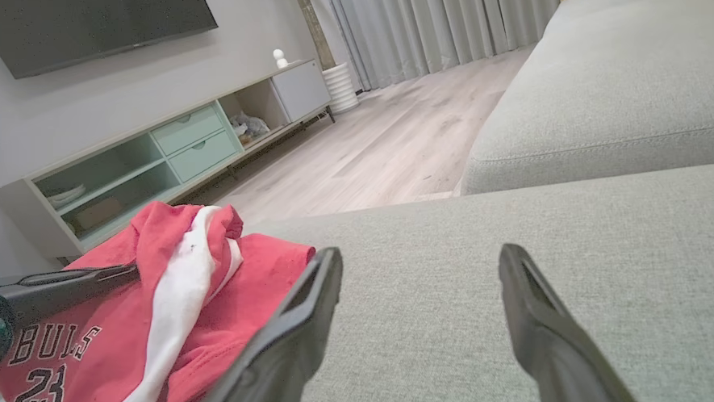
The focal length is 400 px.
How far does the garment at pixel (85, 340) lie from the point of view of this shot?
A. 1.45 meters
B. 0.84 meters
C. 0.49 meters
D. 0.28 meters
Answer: D
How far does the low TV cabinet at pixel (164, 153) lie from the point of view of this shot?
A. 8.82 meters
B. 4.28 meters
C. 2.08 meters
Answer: C
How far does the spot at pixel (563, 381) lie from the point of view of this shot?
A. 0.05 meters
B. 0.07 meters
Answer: B
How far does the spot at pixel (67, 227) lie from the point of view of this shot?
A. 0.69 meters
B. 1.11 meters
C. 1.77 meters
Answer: C
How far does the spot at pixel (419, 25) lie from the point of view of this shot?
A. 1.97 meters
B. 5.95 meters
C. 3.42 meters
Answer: C
